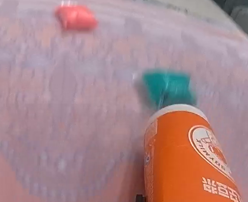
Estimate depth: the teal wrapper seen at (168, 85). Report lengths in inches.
9.0 in
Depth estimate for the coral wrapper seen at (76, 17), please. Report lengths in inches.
11.4 in
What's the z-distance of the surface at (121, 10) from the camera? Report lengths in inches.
15.7 in
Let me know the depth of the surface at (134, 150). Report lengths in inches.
7.4 in
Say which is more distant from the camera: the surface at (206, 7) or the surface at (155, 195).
the surface at (206, 7)
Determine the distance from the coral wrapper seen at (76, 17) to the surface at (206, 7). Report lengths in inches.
20.0 in
